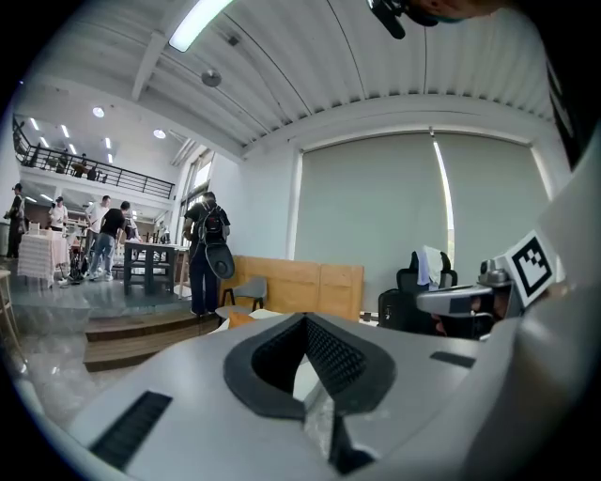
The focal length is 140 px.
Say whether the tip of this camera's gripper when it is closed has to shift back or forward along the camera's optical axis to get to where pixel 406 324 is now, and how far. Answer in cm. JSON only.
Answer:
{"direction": "forward", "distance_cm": 79.4}

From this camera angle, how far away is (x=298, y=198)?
181.4 cm

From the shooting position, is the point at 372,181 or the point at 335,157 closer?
the point at 372,181

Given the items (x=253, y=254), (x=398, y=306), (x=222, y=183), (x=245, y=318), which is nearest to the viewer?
(x=245, y=318)

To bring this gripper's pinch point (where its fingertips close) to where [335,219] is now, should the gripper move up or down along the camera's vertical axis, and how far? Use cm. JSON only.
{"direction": "up", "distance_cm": 30.4}

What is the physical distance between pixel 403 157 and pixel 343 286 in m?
1.561

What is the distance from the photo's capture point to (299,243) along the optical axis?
68.25 inches

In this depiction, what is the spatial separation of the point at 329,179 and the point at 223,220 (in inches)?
56.29

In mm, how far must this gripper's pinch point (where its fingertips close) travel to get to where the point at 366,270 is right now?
1426

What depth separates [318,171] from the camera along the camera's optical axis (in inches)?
67.88

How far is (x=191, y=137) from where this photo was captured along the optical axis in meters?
1.469

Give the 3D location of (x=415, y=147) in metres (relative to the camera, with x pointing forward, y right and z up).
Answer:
(1.192, 1.305, 1.079)

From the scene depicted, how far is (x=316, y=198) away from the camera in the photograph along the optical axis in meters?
1.693

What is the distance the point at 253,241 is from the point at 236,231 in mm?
448

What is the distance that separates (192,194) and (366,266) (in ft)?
17.904

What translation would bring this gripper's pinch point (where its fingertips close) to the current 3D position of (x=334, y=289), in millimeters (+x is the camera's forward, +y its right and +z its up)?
(1161, 298, -400)

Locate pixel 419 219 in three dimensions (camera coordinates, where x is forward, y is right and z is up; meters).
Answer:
(1.165, 1.163, 0.221)

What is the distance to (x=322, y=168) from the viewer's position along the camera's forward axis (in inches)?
67.08

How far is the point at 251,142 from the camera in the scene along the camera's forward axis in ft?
6.812

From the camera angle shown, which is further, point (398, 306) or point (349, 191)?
point (349, 191)

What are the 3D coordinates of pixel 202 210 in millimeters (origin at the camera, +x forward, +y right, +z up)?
(1556, -1258, 388)

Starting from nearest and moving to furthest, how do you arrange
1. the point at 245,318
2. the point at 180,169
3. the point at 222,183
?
the point at 245,318
the point at 222,183
the point at 180,169

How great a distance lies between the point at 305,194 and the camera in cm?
177.1

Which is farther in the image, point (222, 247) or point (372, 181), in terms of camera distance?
point (222, 247)

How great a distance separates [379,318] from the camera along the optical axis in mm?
1142

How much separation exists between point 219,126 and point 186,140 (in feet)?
13.044

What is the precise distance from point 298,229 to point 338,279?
0.803m
